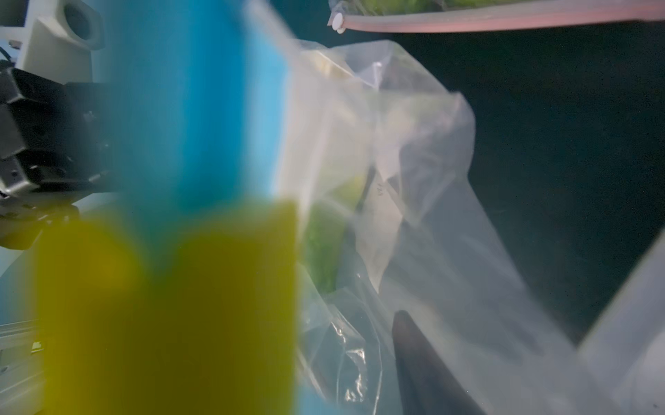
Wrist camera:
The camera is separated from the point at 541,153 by 15.1 centimetres.
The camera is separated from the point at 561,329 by 14.0 centimetres.
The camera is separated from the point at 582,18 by 11.0 centimetres.
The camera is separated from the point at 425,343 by 7.4 centimetres.
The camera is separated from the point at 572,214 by 13.9 centimetres.
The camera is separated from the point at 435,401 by 6.0 centimetres.
